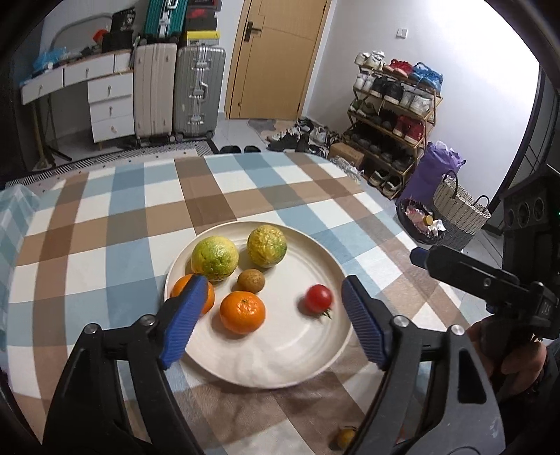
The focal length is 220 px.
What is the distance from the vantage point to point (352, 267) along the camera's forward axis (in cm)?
34.1

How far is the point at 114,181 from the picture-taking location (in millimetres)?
371

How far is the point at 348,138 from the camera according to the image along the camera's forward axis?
6.557 feet

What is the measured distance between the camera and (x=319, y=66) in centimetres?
264.7

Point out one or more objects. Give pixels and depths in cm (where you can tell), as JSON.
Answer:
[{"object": "red tomato", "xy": [317, 298], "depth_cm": 24.8}, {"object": "white plate", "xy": [280, 354], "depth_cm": 21.2}, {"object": "shoe rack", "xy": [392, 116], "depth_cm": 157.8}, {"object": "small brown fruit", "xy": [250, 280], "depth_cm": 24.8}, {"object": "small yellow fruit", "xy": [347, 438]}, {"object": "checked tablecloth", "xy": [123, 217], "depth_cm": 30.8}]

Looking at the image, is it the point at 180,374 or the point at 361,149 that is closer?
the point at 180,374

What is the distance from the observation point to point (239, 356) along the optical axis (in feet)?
0.654

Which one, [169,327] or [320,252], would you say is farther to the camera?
[320,252]

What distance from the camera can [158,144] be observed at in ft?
5.218

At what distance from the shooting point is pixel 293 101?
2.896m

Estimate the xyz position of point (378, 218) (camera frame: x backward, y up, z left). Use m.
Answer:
(-0.466, 0.003, -0.241)

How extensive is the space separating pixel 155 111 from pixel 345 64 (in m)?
2.416

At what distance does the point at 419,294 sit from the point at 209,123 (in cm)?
196.1

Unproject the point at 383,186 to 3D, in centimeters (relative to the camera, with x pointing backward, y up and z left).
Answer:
(-176.4, 30.6, -97.6)

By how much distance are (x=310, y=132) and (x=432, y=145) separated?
1571 mm

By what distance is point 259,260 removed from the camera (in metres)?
0.269

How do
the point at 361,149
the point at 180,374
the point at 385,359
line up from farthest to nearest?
1. the point at 361,149
2. the point at 180,374
3. the point at 385,359

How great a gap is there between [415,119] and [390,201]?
2.511ft
